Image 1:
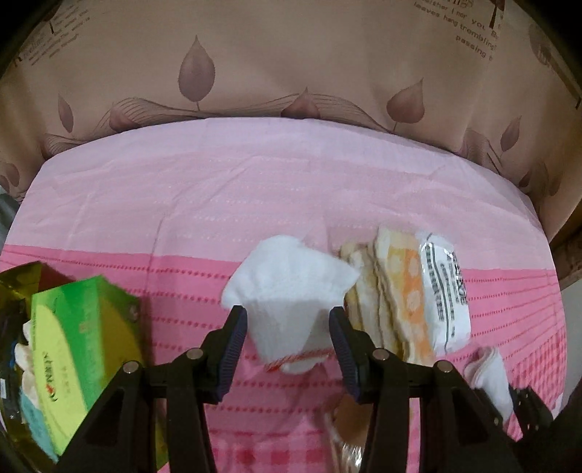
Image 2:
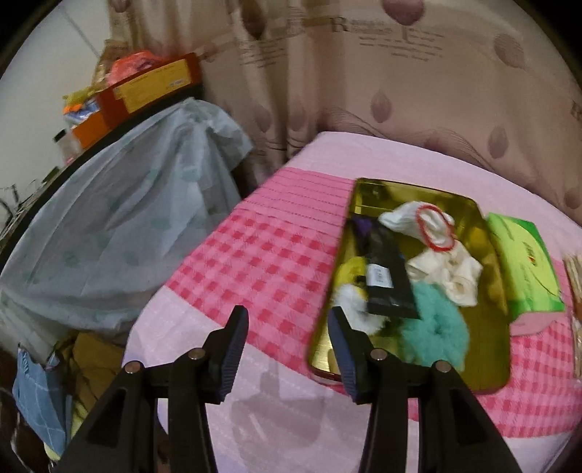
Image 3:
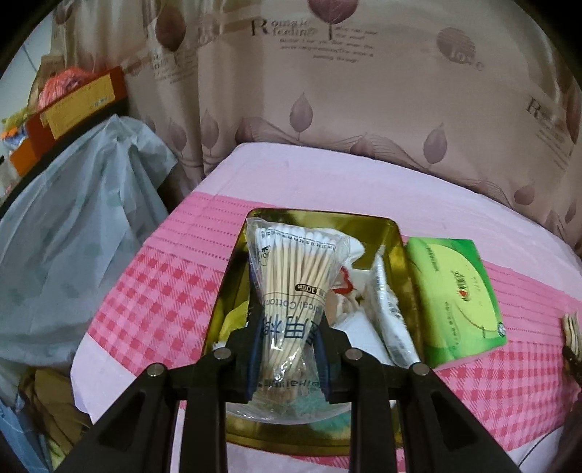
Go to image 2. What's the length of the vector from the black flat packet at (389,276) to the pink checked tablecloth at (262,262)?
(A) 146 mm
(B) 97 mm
A
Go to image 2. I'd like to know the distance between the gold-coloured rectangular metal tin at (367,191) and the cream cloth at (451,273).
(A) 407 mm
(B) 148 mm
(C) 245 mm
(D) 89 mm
B
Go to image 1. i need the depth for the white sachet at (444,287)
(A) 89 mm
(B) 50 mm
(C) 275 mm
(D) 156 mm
D
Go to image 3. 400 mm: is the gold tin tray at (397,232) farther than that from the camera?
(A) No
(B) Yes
A
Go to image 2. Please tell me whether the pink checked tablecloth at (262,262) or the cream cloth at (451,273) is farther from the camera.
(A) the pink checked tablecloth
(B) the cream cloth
A
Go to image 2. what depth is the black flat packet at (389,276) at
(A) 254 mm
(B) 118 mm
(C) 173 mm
C
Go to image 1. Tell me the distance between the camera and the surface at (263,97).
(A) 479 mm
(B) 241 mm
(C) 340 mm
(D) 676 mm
B
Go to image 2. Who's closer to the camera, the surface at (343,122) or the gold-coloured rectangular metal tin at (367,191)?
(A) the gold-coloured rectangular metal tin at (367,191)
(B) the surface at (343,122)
A
